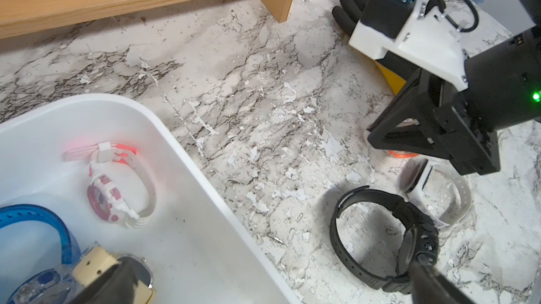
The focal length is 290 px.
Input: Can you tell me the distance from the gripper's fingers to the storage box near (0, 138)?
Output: 18.5 cm
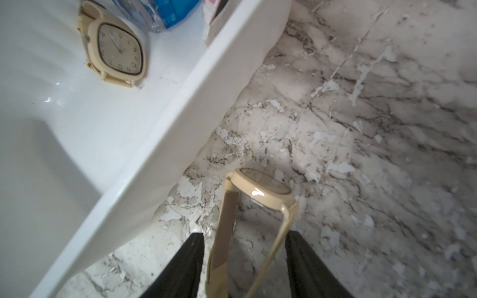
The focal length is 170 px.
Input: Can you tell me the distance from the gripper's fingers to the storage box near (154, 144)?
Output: 7.1 cm
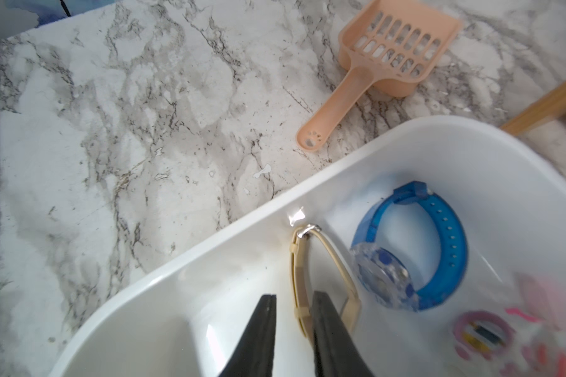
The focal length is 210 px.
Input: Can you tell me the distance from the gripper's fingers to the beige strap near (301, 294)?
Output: 4.2 cm
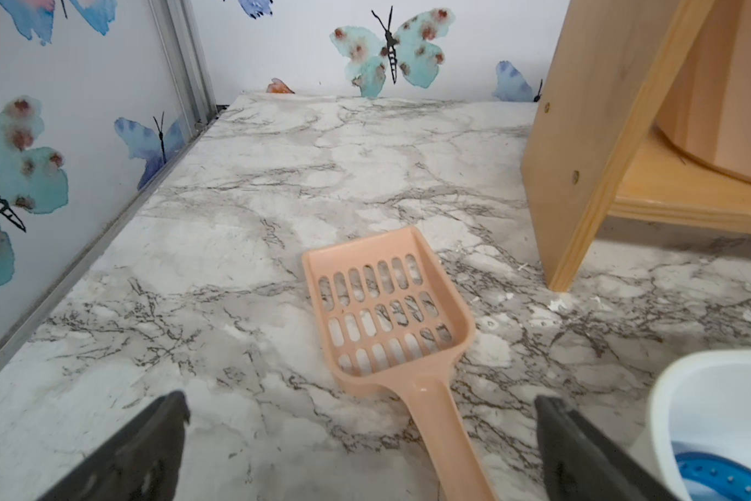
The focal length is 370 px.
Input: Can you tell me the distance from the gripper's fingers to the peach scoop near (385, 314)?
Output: 15.0 cm
